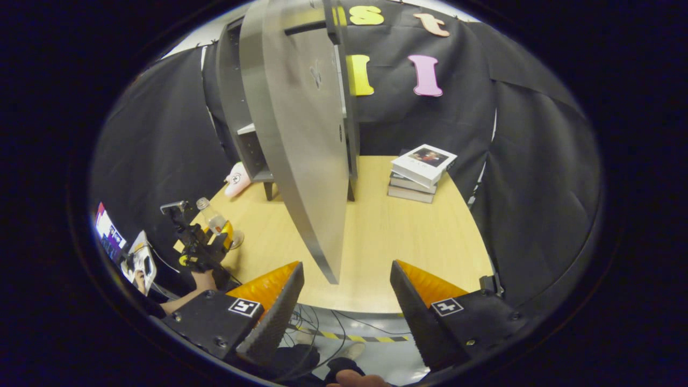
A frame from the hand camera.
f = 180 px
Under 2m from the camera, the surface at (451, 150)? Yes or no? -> Yes.
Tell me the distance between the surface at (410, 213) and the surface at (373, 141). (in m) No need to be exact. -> That's roughly 0.50m.
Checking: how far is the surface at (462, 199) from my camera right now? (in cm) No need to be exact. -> The camera is 50cm from the surface at (462, 199).
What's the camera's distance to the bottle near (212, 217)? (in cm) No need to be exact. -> The bottle near (212, 217) sits about 32cm away.
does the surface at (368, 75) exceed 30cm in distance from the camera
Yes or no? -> Yes.
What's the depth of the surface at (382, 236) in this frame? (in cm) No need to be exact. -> Depth: 43cm.
